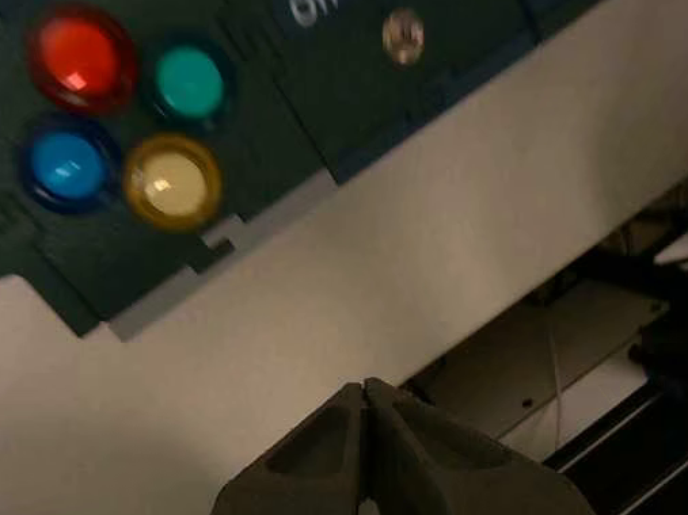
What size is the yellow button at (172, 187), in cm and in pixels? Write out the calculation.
Actual size: about 3.3 cm
Opposite edges: (168, 230), (177, 134)
Apparent size = sqrt((177 - 168)^2 + (230 - 134)^2) = 96 px
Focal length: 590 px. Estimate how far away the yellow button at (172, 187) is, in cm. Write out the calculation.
Distance from the camera = focal length * actual size / apparent size = 590 * 3.3 / 96 = 20.3 cm
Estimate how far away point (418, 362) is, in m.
0.363
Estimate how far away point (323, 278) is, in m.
0.331
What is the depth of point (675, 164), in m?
0.379
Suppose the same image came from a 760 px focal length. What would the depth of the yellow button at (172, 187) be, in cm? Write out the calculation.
Distance from the camera = focal length * actual size / apparent size = 760 * 3.3 / 96 = 26.1 cm
